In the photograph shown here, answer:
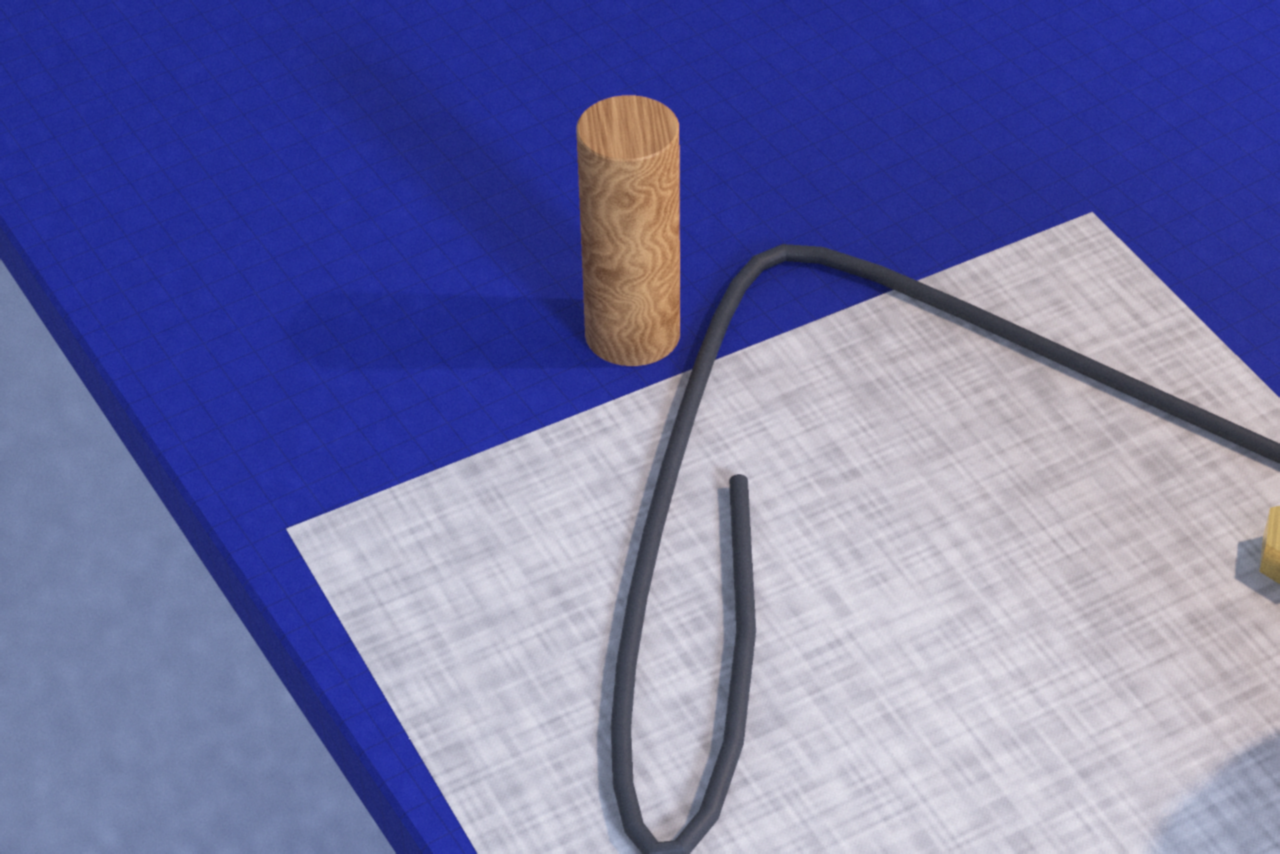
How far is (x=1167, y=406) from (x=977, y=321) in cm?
7.1

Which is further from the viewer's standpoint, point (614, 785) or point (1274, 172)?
point (1274, 172)

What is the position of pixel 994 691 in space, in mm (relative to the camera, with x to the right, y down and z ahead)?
(105, 78, 750)

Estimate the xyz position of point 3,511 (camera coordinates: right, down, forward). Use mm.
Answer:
(-482, 64, 1924)

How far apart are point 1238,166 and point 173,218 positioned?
0.38 metres

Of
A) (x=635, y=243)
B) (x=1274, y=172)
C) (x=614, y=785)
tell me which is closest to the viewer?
(x=614, y=785)

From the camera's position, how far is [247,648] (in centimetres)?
182.9

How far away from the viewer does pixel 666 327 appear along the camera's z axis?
0.84m

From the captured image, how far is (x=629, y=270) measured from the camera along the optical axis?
32.06 inches

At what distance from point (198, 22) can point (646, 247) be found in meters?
0.26

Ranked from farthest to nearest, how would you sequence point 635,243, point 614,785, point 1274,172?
1. point 1274,172
2. point 635,243
3. point 614,785

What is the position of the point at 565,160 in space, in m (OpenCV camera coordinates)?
(-0.027, -0.096, 0.920)

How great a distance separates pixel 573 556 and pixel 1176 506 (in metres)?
0.19

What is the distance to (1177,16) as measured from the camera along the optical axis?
97.3cm

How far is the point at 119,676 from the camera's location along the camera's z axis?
5.948 ft

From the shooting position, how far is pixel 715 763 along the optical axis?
0.73 metres

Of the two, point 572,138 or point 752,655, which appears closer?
point 752,655

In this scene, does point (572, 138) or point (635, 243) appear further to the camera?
point (572, 138)

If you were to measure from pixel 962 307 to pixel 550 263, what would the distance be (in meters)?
0.14

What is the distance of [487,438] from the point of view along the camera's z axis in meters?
0.82

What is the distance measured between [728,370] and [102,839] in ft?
3.29

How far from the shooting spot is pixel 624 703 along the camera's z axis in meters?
0.74

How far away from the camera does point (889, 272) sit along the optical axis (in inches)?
34.12
